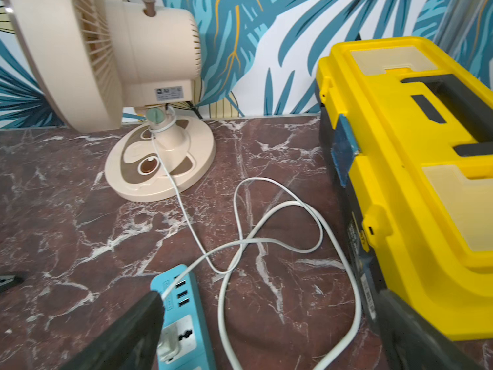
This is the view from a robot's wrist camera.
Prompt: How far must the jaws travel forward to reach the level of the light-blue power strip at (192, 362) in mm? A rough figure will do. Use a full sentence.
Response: For the fingertips to be even with the light-blue power strip at (192, 362), the arm must advance 64 mm.

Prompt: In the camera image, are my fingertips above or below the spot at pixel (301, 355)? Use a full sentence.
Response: The fingertips appear above the spot at pixel (301, 355) in the camera image.

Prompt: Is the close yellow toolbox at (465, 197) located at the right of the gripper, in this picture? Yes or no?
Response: Yes

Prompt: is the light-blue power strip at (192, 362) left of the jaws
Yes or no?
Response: Yes

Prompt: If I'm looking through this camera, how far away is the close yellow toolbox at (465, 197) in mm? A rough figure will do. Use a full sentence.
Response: Along the camera's viewing axis, the close yellow toolbox at (465, 197) is 165 mm out.

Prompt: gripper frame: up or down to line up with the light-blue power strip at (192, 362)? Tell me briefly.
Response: You'd move down.

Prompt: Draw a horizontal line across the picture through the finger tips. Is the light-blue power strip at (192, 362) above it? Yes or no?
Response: No.

